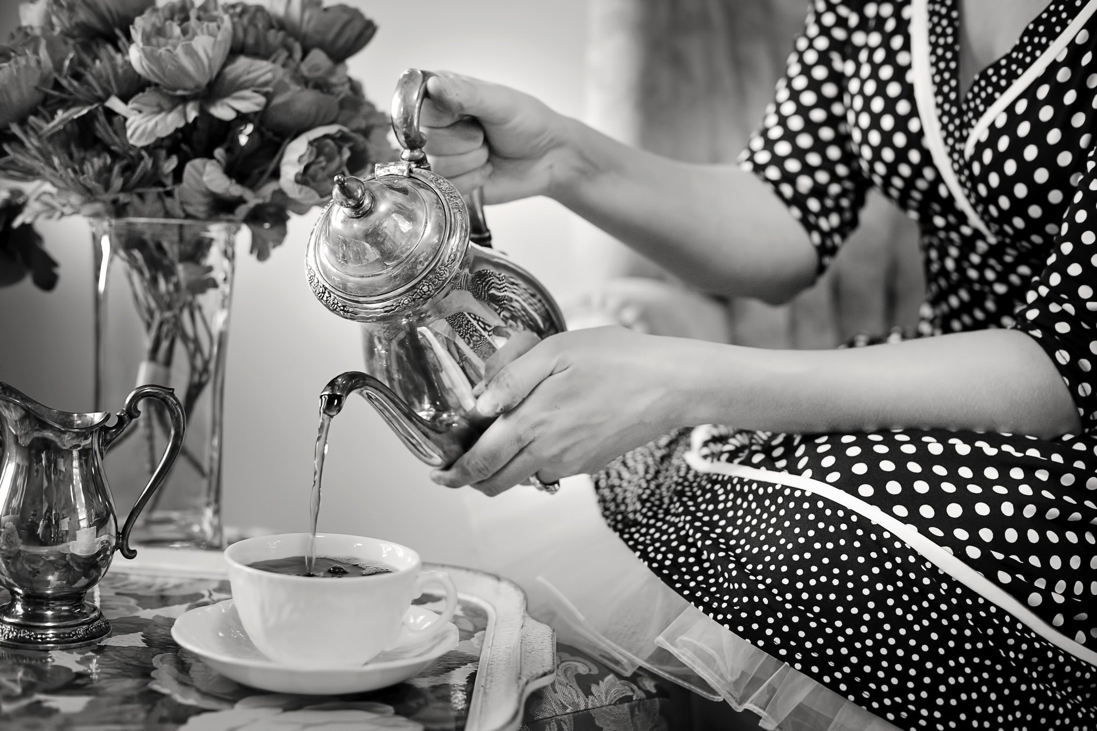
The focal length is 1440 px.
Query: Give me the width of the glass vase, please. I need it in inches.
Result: 3.8
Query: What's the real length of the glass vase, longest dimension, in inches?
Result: 9.6
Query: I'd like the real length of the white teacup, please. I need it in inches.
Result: 4.4
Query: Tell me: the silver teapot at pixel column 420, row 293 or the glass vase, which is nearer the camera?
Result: silver teapot
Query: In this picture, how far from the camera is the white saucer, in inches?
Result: 28.3
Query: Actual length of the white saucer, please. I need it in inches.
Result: 5.6
